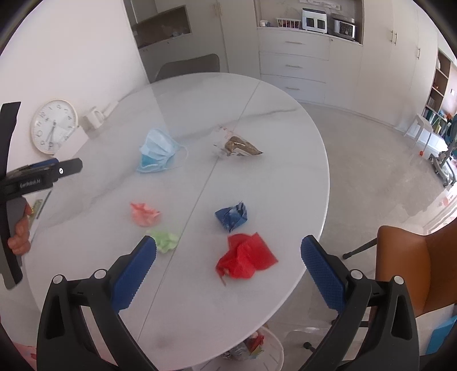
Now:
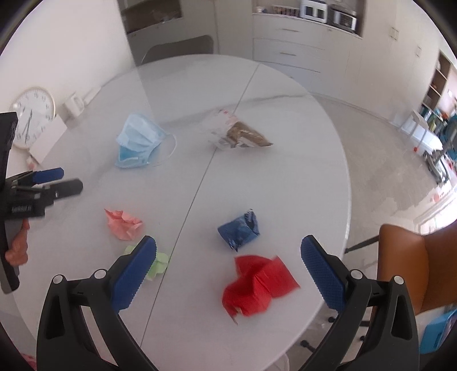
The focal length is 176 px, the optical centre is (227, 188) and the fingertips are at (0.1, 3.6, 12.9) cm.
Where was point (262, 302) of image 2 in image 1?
[247, 270]
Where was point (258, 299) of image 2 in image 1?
[243, 266]
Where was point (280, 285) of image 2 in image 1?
[262, 259]
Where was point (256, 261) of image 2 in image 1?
[242, 238]
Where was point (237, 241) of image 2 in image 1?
[230, 225]
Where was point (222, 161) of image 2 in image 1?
[223, 167]
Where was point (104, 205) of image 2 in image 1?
[129, 200]
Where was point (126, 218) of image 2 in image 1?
[147, 209]
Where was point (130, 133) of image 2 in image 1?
[150, 145]
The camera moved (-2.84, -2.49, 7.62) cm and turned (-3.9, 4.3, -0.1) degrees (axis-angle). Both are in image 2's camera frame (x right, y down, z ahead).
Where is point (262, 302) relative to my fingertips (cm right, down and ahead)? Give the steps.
Match in image 1: (247, 270)
Lens distortion: too large to triangulate
Depth: about 15.1 cm
Right of the camera: about 3.6 cm
Down from the camera: about 11.7 cm
From the fingertips = (right, down, depth) - fingertips = (3.6, 11.7, 15.1) - (0.1, 3.6, 12.9) = (3.5, 8.1, 2.2) cm
Is that point where the fingertips would close? no
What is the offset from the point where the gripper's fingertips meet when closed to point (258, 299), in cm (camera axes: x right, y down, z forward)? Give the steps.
Match in image 1: (243, 266)
Lens distortion: too large to triangulate
Depth: about 14.5 cm
Right of the camera: about 3.0 cm
Down from the camera: about 10.8 cm
From the fingertips = (right, down, depth) - fingertips = (3.0, 10.8, 14.5) - (0.1, 3.6, 12.9) = (2.9, 7.2, 1.6) cm
Is that point where the fingertips would close? no
